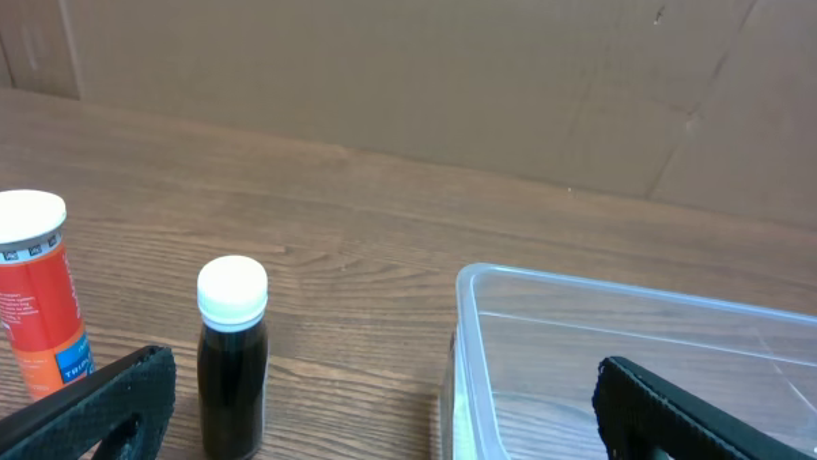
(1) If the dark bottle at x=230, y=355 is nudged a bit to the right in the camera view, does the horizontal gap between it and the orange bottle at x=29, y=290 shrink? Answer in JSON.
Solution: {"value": "no"}
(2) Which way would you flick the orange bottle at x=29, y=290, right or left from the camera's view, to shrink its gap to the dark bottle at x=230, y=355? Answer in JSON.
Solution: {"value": "right"}
